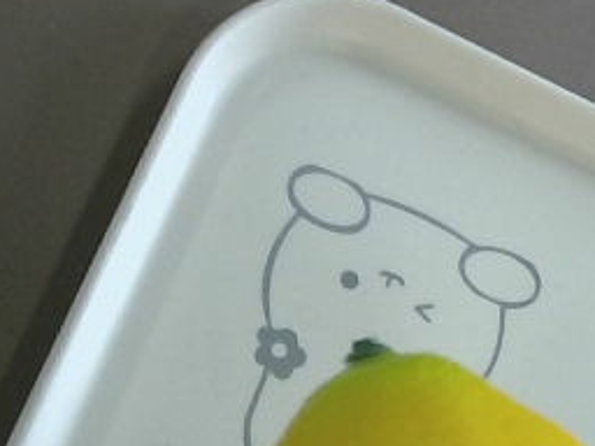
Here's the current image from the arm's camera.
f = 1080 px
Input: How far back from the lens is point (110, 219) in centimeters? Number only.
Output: 21.4
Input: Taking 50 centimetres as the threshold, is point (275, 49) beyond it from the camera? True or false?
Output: False
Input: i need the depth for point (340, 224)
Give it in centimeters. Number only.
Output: 22.5
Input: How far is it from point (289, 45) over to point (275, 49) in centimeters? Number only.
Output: 0.3
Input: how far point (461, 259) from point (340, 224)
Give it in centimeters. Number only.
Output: 2.8
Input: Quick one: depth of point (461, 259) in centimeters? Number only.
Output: 23.1
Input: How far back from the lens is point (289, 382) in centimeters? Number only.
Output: 21.6
